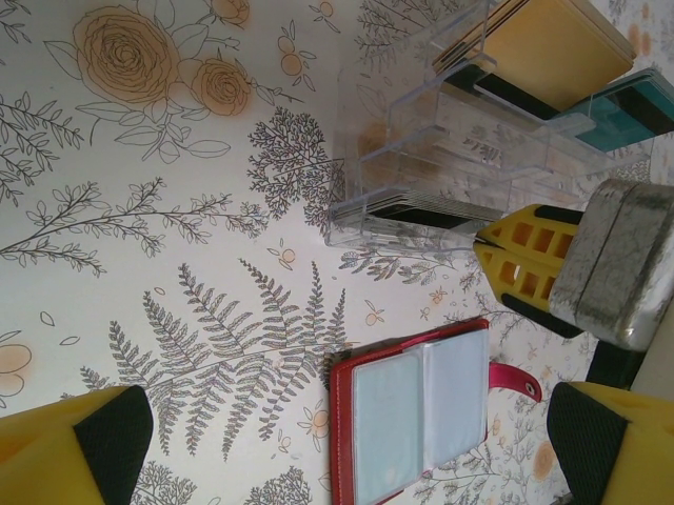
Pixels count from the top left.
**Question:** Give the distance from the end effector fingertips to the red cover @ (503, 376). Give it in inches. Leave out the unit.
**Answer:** 11.3

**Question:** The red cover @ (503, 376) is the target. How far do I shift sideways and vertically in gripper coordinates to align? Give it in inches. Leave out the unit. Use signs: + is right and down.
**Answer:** 5.2, 6.6

